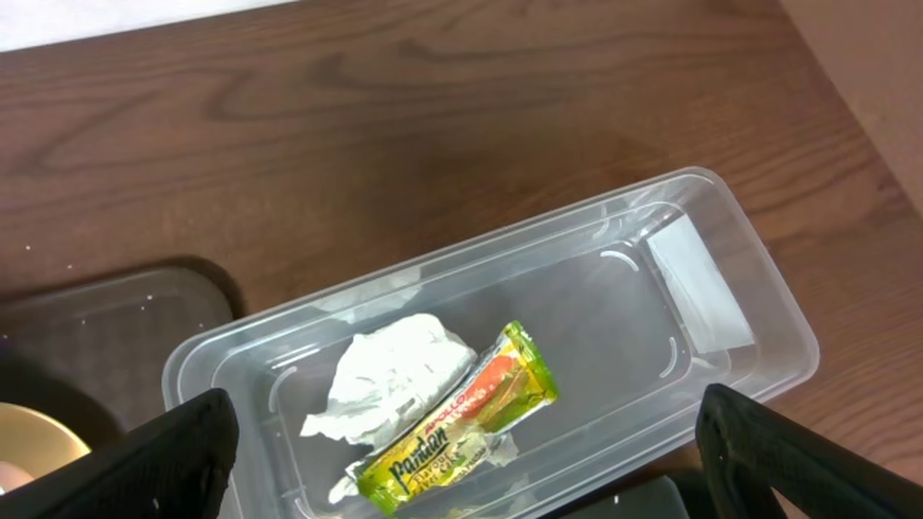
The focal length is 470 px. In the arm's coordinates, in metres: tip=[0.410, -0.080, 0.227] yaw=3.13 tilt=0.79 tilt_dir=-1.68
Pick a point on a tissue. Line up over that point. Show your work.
Tissue: pixel (392, 376)
Spot straight below the gripper: (425, 429)
Offset right in the image ≈ -0.020 m
Offset up in the image ≈ 0.031 m
Image right, in the arm's axes = (cos(yaw), sin(yaw)) = (cos(3.13), sin(3.13)) = (-1.000, 0.012)
Image up, in the arm's axes = (-sin(yaw), cos(yaw)) = (-0.012, -1.000)
Move = offset right · image right + offset up · image up = -0.020 · (-1.000, 0.012) + 0.031 · (-0.012, -1.000) = (0.020, -0.031) m
Target = tip + move = (0.410, -0.080) + (0.020, -0.031) = (0.430, -0.111) m
Distance to move = √(0.020² + (-0.031)²) = 0.037 m
Lined up already (within 0.02 m)? 0.037 ≥ 0.02, so no
